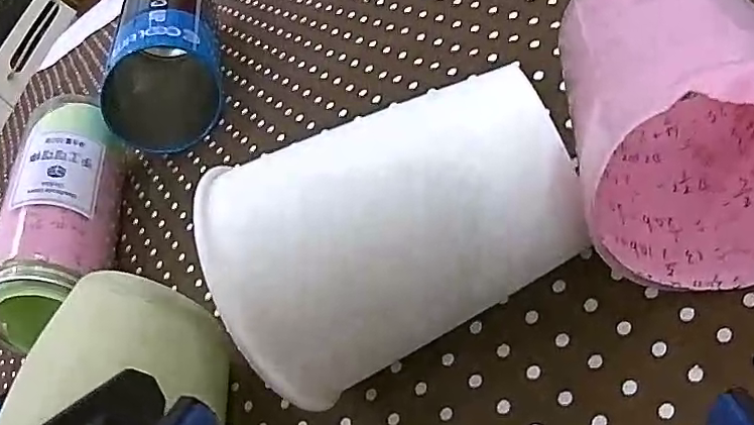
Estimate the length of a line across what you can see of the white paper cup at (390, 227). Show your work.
True span ≈ 5.7 cm
Endpoints: (353, 121), (431, 340)
Apparent span = √((431 − 353)² + (340 − 121)²) = 232 px
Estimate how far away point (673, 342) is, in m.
0.15
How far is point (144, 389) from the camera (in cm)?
14.4
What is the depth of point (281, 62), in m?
0.31
